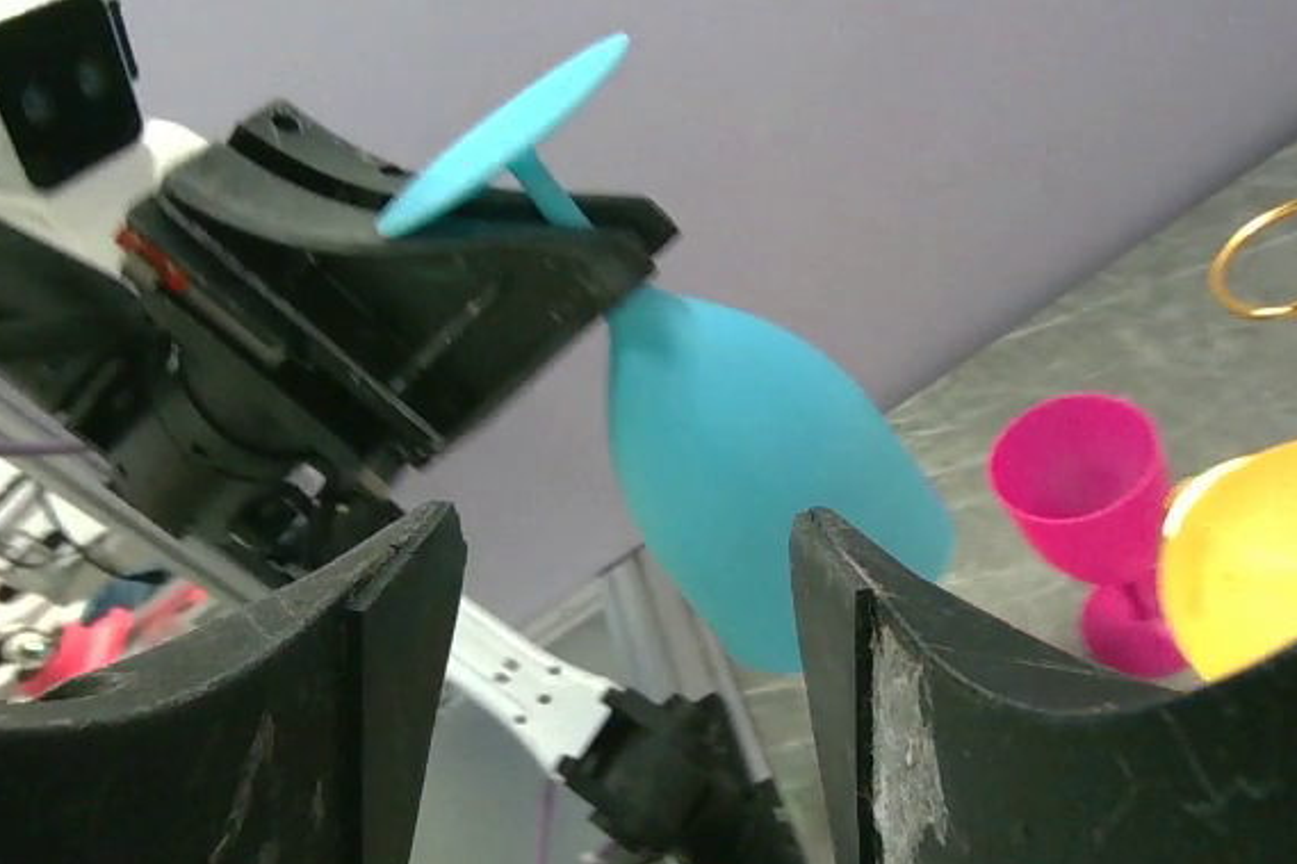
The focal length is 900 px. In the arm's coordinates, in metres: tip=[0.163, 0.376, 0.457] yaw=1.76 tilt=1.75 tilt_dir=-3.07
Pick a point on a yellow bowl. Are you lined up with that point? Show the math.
Yellow bowl: pixel (1266, 571)
Where the gripper would land if it went straight down: below the image
Offset right in the image ≈ 0.092 m
Offset up in the image ≈ 0.022 m
Image right, in the arm's axes = (cos(yaw), sin(yaw)) = (cos(1.76), sin(1.76)) = (-0.188, 0.982)
Image up, in the arm's axes = (-sin(yaw), cos(yaw)) = (-0.982, -0.188)
Move = offset right × image right + offset up × image up = 0.092 × (-0.188, 0.982) + 0.022 × (-0.982, -0.188) = (-0.039, 0.086) m
New position = tip + move = (0.163, 0.376) + (-0.039, 0.086) = (0.124, 0.462) m
Length of the move = √((-0.039)² + 0.086²) = 0.094 m
Lined up (within 0.02 m)? 0.094 ≥ 0.02, so no
